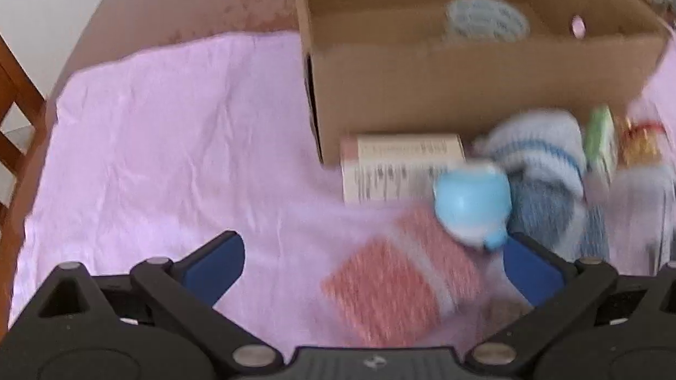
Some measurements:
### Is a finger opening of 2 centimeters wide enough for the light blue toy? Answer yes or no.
no

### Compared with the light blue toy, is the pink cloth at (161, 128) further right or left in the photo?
left

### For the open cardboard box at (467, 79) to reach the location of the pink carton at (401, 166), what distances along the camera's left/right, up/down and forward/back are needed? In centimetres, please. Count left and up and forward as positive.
[4.1, -5.6, 0.8]

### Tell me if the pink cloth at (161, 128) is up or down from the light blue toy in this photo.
up

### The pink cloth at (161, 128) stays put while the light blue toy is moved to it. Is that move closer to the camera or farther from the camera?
farther

